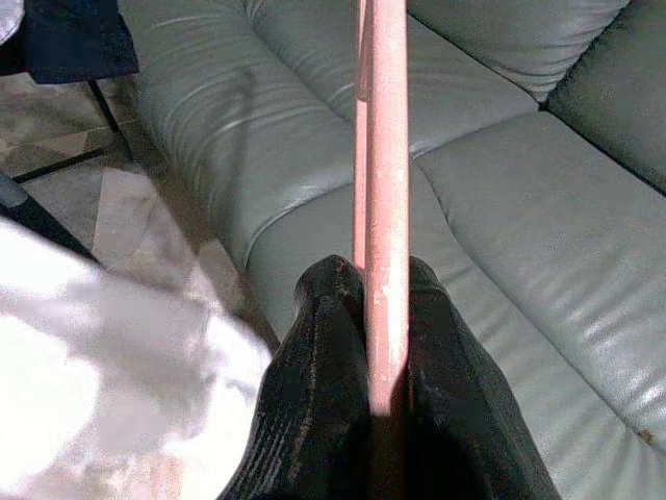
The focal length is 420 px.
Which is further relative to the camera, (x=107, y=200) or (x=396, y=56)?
(x=107, y=200)

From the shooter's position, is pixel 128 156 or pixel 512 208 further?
pixel 128 156

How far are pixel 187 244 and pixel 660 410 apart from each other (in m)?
0.871

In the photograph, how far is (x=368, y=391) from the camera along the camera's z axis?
6.4 centimetres

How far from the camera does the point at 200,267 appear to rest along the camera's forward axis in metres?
0.927

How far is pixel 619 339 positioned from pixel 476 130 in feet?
1.104

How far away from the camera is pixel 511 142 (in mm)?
604

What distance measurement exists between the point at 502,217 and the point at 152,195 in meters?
0.839

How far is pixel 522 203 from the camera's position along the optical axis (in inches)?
20.73

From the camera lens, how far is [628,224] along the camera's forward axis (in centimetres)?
51.9

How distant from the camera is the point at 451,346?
0.064 m

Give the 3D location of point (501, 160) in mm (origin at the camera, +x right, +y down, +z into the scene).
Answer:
(231, -116, 573)

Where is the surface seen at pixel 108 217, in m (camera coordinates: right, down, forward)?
(-0.536, -0.068, 0.992)

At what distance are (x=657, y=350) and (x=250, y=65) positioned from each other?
63.2 centimetres

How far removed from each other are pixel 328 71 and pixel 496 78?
11.16 inches

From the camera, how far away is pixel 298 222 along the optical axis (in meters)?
0.476

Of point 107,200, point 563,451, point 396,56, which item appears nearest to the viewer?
point 396,56

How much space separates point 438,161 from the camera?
562 millimetres

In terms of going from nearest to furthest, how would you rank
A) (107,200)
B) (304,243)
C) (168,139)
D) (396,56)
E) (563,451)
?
1. (396,56)
2. (563,451)
3. (304,243)
4. (168,139)
5. (107,200)

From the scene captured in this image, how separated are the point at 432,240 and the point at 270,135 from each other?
245mm

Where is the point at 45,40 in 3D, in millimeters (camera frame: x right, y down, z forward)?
(-283, -202, 408)

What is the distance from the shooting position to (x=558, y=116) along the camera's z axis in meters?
0.671

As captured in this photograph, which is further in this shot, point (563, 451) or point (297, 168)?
point (297, 168)
